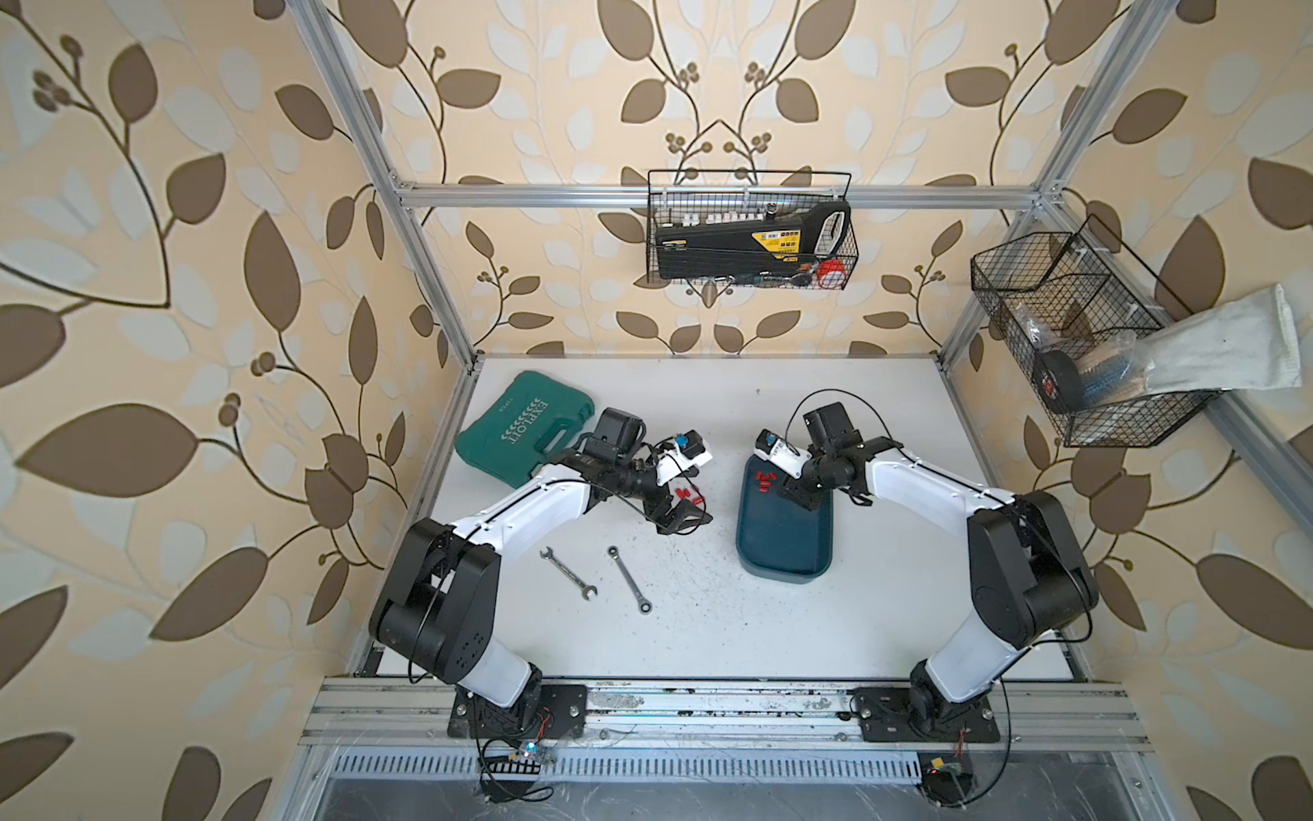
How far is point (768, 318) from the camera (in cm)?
117.7
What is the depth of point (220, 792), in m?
0.613
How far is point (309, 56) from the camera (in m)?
0.755
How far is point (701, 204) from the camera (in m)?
0.936
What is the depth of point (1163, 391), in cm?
60.4
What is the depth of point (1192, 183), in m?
0.677
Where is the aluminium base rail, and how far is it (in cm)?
(621, 720), 75.5 cm
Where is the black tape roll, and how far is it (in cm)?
(1058, 381), 67.9 cm
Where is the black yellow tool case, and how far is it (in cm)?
(781, 244), 84.9 cm
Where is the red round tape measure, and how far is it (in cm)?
(831, 272), 87.7 cm
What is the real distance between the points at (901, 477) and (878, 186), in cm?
59.0
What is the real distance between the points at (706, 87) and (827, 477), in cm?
65.2
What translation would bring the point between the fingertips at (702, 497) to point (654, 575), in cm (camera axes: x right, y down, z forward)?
-8.3, 14.9, 6.3
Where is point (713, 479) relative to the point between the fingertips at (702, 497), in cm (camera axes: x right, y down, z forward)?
3.2, 0.0, 19.1
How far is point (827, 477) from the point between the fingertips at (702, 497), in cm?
20.0
